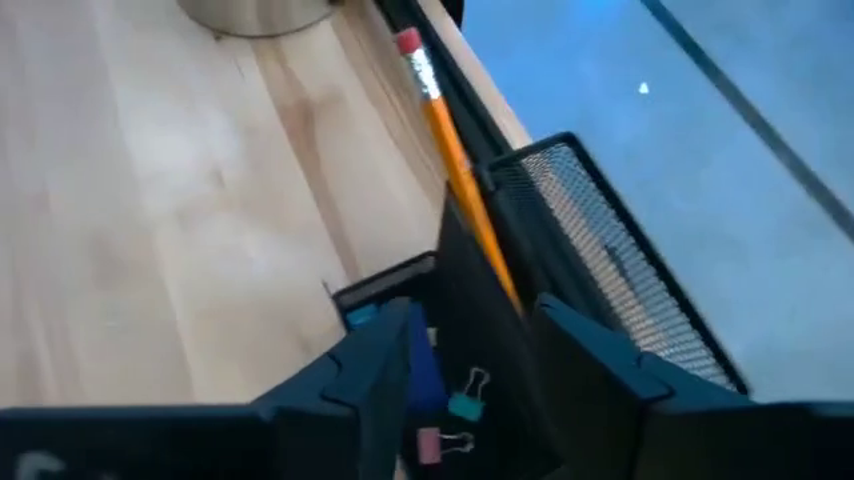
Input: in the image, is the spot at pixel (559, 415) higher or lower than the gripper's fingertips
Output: lower
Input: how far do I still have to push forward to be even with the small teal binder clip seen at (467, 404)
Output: 6.1 centimeters
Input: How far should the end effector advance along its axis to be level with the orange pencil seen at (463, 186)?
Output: 4.4 centimeters
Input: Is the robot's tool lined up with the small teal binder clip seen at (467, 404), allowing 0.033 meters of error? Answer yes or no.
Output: no
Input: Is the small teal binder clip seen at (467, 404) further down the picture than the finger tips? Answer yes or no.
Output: yes
